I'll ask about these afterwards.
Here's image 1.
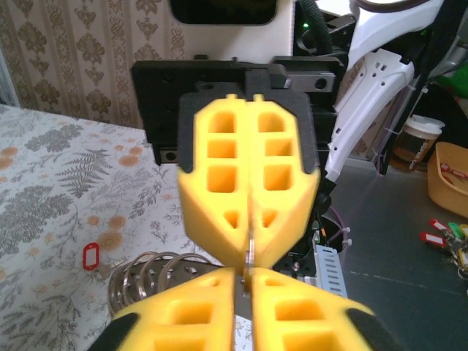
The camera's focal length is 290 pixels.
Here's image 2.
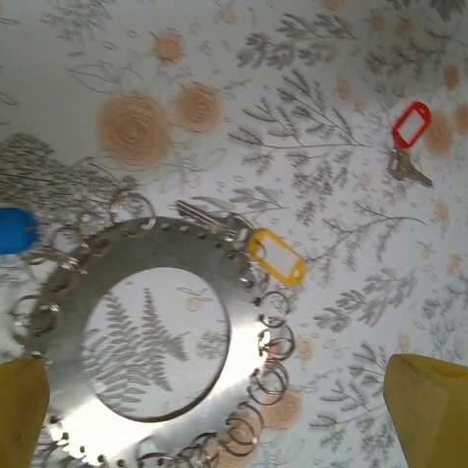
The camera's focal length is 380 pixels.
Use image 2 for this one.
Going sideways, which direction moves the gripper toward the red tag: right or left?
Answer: right
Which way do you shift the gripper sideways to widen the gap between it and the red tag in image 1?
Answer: right
